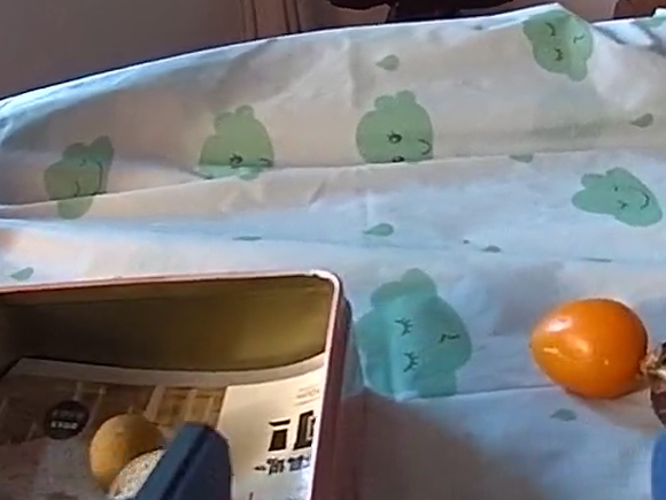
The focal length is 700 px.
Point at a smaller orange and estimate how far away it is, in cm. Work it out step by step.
Position in the image: (588, 344)
Endpoints: (529, 348), (648, 348)
Size in the image = 648 − 529 = 119 px
Real size ≈ 4.0 cm
Depth = focal length × real size / size in the image = 700 × 4.0 / 119 = 23.5 cm
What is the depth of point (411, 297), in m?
0.29
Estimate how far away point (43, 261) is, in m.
0.33
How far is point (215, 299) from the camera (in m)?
0.23
